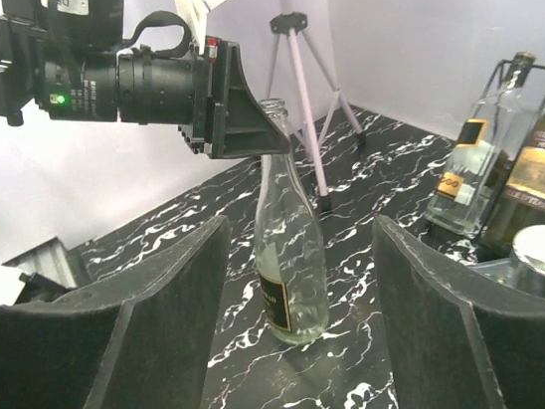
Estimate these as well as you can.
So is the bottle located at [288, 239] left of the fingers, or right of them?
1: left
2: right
1

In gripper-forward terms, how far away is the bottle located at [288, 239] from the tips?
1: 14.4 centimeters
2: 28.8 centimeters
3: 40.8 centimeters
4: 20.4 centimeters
1

